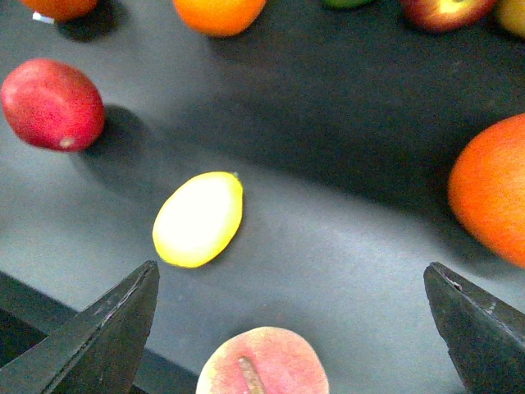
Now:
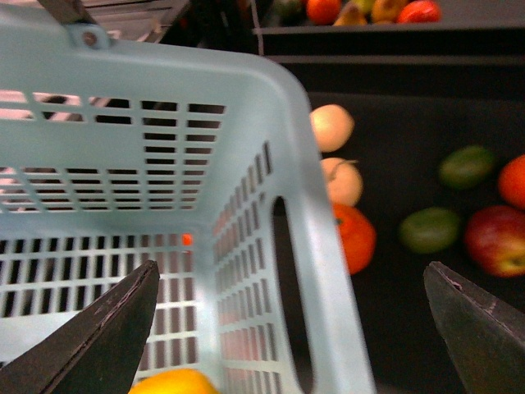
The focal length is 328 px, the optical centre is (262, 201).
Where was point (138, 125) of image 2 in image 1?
out of view
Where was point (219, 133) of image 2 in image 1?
out of view
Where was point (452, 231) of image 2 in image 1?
out of view
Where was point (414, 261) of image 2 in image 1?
[325, 29]
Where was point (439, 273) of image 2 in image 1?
on the gripper
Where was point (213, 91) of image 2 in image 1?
out of view
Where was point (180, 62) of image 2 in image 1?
out of view
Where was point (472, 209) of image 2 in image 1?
out of view
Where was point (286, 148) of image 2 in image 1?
out of view
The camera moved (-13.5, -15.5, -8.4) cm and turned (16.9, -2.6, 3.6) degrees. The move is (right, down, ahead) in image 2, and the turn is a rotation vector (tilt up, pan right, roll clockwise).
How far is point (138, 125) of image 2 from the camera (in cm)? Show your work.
In image 1: out of view, so can't triangulate
Depth by eye ≈ 21.7 cm
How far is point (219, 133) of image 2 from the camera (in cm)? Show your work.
In image 1: out of view, so can't triangulate
Depth by eye ≈ 23.5 cm
